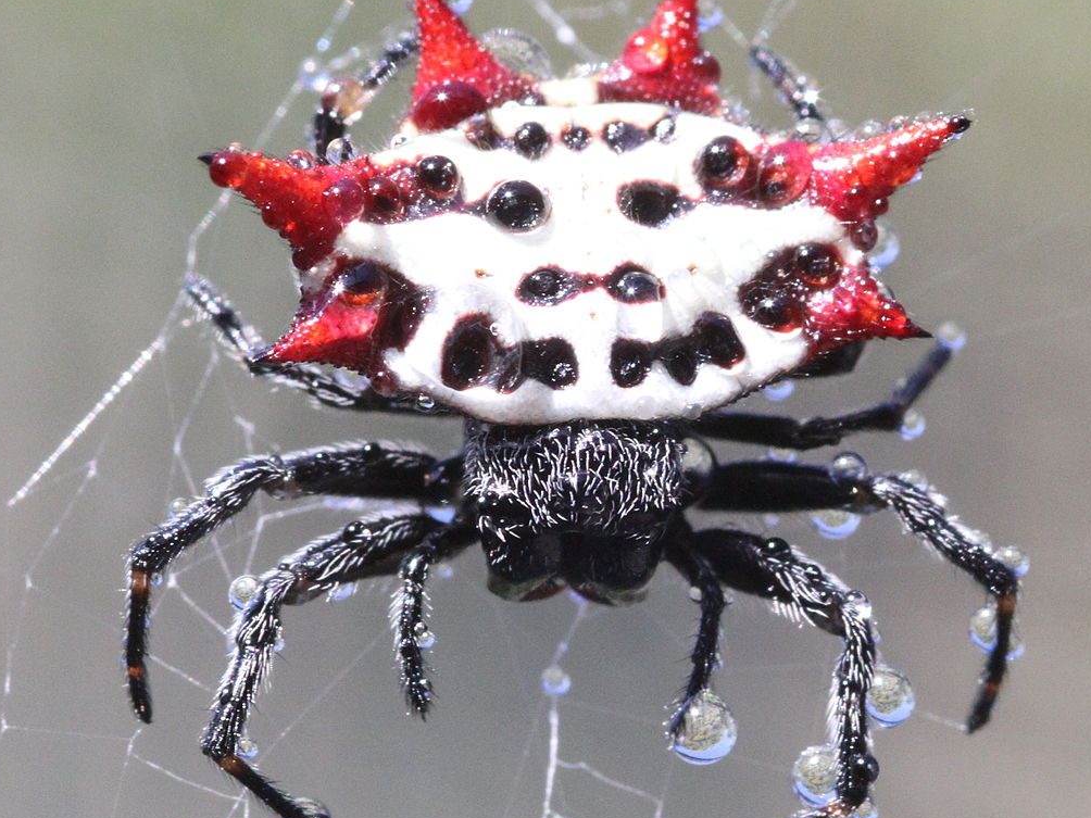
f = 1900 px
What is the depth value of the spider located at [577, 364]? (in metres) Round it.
0.03

